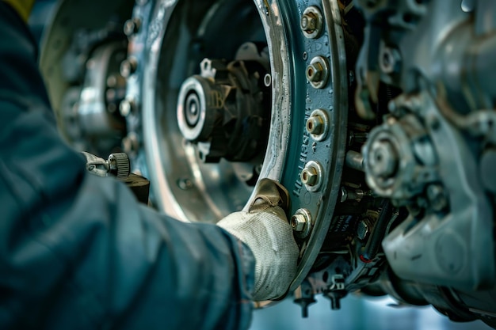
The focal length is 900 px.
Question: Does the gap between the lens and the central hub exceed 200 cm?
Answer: no

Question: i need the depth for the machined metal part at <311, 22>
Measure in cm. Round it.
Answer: 109 cm

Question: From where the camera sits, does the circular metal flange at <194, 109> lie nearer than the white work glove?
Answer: no

